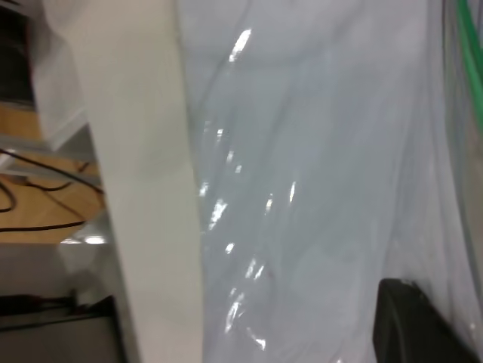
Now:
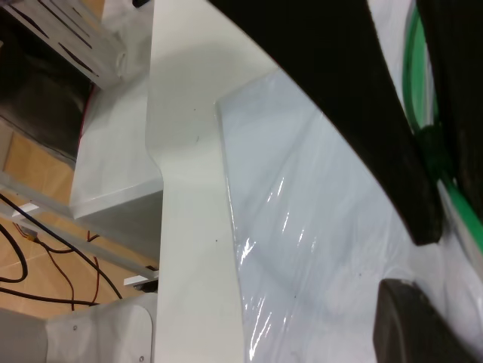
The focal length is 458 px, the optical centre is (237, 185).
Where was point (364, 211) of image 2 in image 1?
out of view
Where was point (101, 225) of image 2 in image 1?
[82, 150]
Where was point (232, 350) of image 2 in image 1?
[163, 162]
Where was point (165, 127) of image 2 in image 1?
out of view
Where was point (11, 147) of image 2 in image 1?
out of view
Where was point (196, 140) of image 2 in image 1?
out of view
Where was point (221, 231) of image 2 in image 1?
[127, 68]
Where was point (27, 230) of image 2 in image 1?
[15, 177]
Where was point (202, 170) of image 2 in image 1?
[97, 21]
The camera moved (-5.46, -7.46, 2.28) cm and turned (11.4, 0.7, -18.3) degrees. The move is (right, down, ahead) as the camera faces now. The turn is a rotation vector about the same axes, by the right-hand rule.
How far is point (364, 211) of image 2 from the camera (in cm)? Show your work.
In image 1: out of view, so can't triangulate
Depth: about 27.9 cm
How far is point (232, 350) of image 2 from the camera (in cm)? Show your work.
In image 1: (163, 162)
Lens distortion: small
Without the rotation = (163, 162) rotated by (-11.4, -0.7, 18.3) degrees = (153, 229)
Shift in y = 229 - 350 = -121 px
Pixels from centre = 229 - 185 = 44 px
Depth = (focal length * move down - pixels from centre * move ahead) / shift = (458 * (-7.46) - 44 * 2.28) / (-121) = (-3416.68 - 100.32) / (-121) = -3517 / (-121) = 29.1 cm
